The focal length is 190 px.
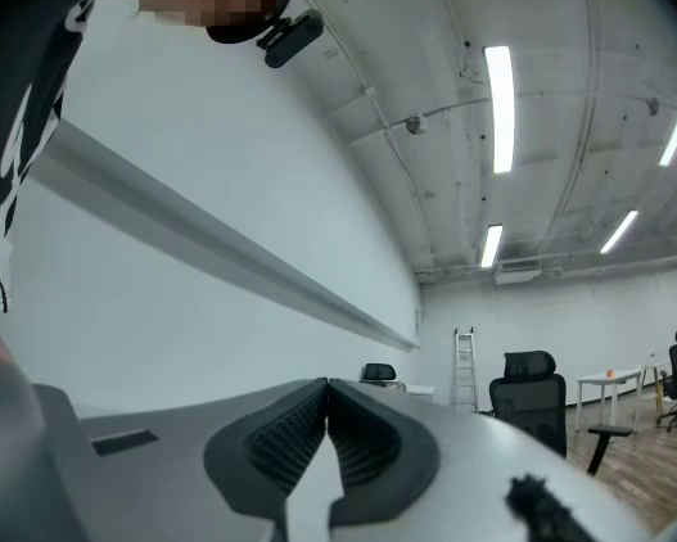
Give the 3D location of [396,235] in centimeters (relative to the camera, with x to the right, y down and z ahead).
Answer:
(97.1, -59.8, 318.5)

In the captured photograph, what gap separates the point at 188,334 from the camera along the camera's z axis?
603 mm

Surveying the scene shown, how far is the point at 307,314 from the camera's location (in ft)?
4.054

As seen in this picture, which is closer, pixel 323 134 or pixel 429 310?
pixel 323 134

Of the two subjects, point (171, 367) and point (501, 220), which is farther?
point (501, 220)

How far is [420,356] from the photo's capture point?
4.351 meters

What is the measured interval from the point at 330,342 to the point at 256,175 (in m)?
1.206

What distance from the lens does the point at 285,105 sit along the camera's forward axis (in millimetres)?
1093

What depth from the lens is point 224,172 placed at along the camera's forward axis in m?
0.685

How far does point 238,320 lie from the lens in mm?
809

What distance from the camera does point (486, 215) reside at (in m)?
2.728

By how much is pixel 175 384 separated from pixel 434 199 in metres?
3.291

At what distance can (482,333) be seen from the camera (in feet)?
12.450

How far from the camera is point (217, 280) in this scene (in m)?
0.761

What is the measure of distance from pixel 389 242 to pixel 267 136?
2146 mm

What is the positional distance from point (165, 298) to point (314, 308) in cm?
89.5

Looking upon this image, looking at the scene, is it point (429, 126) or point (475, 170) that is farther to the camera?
point (475, 170)

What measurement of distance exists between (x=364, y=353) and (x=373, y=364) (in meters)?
0.169

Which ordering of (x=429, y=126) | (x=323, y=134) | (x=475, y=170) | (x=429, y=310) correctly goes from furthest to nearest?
(x=429, y=310), (x=475, y=170), (x=429, y=126), (x=323, y=134)

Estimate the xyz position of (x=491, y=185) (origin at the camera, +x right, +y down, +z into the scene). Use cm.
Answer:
(218.1, -124.0, 227.1)

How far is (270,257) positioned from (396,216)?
245.2 cm

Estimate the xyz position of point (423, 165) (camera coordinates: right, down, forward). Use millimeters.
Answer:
(1068, -1338, 2193)

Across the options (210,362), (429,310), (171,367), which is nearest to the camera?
(171,367)
